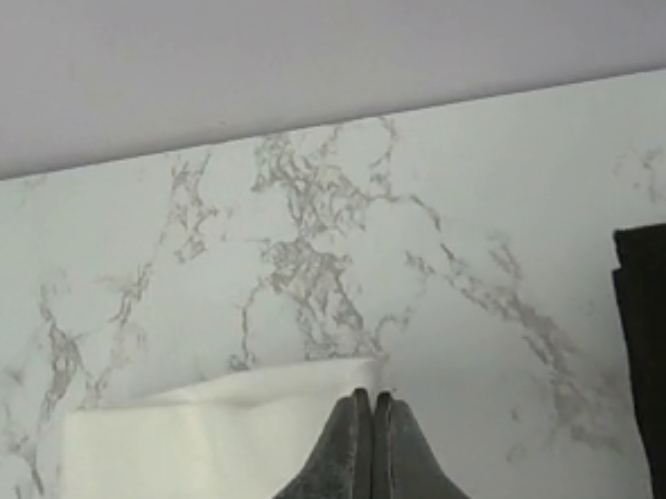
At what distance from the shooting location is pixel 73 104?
33.6 cm

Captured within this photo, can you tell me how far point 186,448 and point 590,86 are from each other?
0.596 ft

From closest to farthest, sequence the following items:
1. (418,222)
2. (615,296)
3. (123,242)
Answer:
(615,296)
(418,222)
(123,242)

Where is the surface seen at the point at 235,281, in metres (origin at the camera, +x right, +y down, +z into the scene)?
(-0.034, 0.012, 0.316)

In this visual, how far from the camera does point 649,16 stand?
0.269m

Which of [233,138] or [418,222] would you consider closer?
[418,222]

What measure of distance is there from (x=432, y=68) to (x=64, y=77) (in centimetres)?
13.0

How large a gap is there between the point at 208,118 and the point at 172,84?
22 mm

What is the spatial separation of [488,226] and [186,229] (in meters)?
0.115

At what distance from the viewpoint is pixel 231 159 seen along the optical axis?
34.0cm

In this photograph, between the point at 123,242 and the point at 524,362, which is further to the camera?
the point at 123,242

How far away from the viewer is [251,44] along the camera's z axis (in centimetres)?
29.7

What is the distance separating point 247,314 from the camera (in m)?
0.308

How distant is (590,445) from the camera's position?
24.7cm

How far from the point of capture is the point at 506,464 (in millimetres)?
253

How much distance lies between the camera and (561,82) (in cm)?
30.0

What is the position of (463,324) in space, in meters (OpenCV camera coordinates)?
(0.042, 0.024, 0.277)

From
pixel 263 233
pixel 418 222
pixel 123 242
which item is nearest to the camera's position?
pixel 418 222

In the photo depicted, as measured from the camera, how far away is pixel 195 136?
1.144 feet

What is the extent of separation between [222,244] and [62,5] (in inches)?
3.75

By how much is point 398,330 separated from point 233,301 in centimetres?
6.3

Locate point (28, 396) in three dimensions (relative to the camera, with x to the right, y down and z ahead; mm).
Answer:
(-112, 55, 330)

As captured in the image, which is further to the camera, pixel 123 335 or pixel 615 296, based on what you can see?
pixel 123 335
